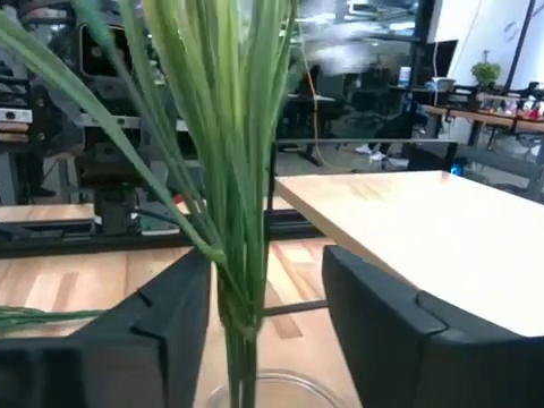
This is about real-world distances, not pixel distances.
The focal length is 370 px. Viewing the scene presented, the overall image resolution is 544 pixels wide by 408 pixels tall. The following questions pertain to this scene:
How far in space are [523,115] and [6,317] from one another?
11.014 ft

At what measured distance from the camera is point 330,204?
0.28 meters

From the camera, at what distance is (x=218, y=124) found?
0.10 m

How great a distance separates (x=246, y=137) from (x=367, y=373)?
0.212 feet

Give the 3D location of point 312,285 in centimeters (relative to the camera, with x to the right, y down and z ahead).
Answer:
(4.7, 9.6, 44.1)

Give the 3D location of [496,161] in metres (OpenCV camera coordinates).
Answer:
(1.774, -0.338, 3.040)

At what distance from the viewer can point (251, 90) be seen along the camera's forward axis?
0.325ft

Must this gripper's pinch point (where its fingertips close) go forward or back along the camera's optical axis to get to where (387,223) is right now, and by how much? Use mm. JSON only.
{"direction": "forward", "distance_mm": 138}

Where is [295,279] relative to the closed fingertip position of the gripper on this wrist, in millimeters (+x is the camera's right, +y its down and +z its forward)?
(26, 74, 342)

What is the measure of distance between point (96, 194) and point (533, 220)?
0.44 metres

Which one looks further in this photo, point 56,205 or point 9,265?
point 56,205

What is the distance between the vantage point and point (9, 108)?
0.846 ft

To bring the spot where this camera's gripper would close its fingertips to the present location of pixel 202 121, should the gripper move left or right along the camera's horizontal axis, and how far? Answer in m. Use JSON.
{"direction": "left", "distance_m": 0.020}

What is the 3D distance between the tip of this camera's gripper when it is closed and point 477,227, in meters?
0.20

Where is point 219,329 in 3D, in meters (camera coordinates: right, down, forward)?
(-0.052, 0.121, 0.353)

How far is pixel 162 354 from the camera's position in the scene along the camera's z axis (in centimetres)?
6.0

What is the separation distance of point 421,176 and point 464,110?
327.9cm

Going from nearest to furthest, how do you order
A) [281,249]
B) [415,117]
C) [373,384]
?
[373,384] < [281,249] < [415,117]

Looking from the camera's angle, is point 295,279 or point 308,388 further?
point 295,279

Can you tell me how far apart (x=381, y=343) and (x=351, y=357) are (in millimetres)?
17

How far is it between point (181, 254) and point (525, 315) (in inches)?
15.28

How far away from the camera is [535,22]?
328.7cm

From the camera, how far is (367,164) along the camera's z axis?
3934 mm

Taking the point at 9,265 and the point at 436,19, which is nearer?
the point at 9,265

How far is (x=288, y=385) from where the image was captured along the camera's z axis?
11.65 inches

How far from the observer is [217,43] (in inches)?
3.71

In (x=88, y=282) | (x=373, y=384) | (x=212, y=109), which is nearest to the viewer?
(x=373, y=384)
